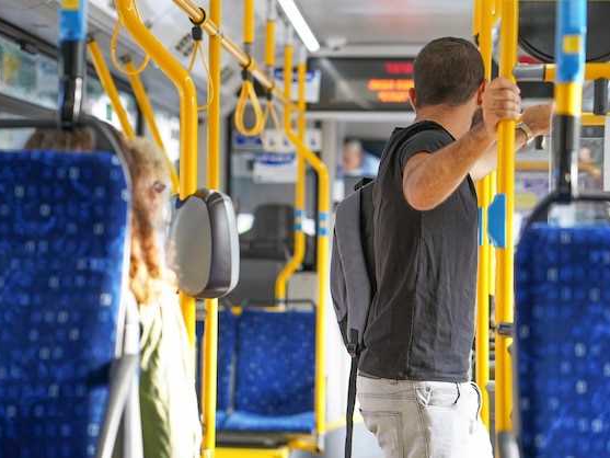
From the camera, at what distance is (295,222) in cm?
1215

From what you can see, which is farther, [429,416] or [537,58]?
[537,58]

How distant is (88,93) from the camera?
398 inches

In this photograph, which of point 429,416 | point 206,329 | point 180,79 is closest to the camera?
point 429,416

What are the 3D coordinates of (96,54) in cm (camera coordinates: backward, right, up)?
(-696, -91, 77)

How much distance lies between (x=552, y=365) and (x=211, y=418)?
3656 millimetres

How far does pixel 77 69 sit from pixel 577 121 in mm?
852

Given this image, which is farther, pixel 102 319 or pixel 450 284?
pixel 450 284

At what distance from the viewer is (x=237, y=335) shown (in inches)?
448

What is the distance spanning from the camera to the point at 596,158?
20.8 feet

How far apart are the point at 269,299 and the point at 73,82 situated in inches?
409

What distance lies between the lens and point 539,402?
247 cm

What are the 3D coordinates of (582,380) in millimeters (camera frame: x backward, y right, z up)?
(-2456, 430, -235)

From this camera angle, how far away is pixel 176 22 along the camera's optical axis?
10017 mm

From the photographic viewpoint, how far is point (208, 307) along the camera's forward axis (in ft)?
19.8

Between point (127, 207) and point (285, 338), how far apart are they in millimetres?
8766

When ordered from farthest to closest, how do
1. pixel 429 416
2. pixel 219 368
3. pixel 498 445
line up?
1. pixel 219 368
2. pixel 429 416
3. pixel 498 445

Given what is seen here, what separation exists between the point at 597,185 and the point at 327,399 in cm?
647

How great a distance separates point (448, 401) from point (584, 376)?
1.54 metres

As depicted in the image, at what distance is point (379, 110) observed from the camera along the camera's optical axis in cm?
1278

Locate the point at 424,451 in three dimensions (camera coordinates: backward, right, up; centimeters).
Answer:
(-396, 30, -56)

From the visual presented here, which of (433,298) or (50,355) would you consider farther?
(433,298)

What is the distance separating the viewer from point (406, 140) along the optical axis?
4.06 metres
